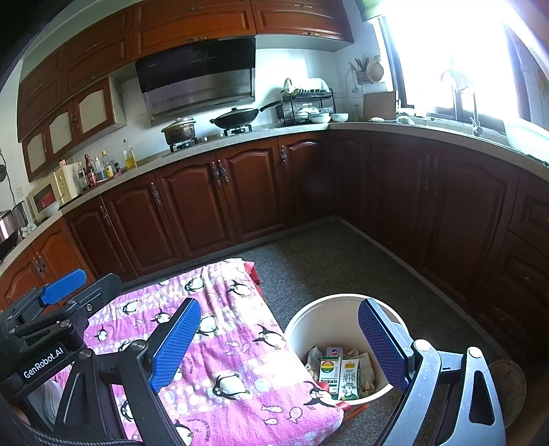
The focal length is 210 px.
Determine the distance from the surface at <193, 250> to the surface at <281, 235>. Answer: 65.2 cm.
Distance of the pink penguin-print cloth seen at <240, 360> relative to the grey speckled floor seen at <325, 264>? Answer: 106.1 cm.
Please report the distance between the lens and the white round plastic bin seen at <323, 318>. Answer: 49.4 cm.
